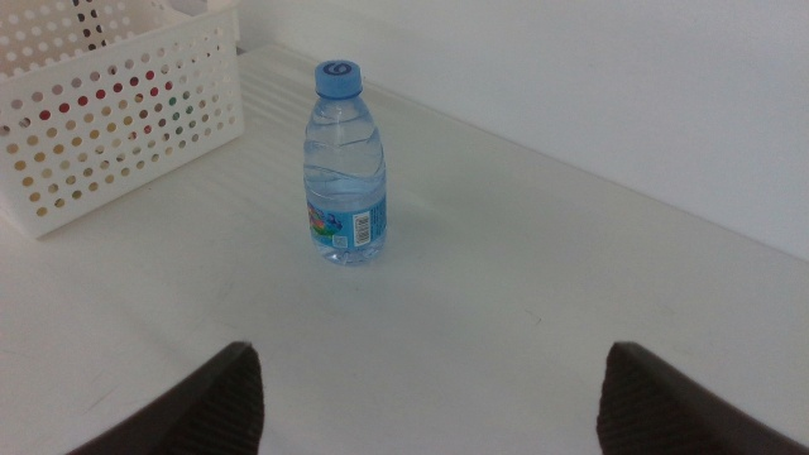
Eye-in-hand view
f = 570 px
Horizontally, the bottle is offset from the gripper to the left.
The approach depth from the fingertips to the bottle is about 30.3 cm.
